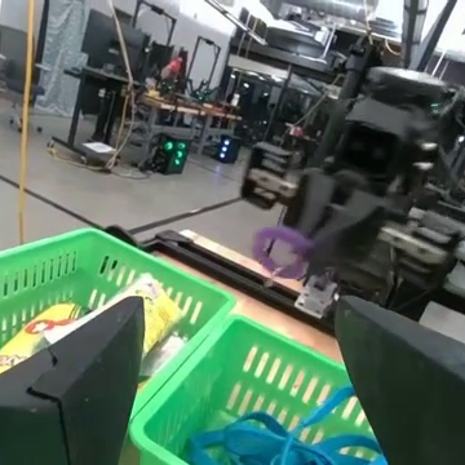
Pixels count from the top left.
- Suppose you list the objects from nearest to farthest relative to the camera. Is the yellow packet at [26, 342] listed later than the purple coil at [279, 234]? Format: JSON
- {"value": "no"}
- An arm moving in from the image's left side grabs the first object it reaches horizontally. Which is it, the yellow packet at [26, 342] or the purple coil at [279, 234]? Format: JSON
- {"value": "the yellow packet"}
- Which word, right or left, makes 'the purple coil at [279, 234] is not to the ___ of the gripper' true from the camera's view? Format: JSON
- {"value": "left"}
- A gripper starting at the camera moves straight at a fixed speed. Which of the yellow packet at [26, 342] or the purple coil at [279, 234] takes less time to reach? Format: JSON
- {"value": "the yellow packet"}
